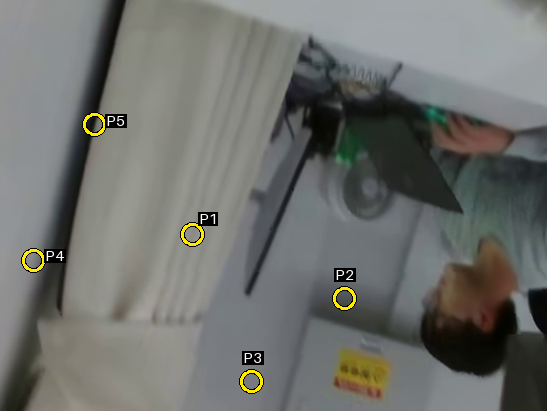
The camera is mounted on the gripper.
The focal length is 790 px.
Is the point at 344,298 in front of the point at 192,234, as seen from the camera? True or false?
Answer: false
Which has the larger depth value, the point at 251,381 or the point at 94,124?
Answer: the point at 251,381
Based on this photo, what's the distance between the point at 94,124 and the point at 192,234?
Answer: approximately 17.0 cm
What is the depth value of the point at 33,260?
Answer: approximately 82.6 cm
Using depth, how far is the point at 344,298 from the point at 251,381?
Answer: approximately 55.8 cm
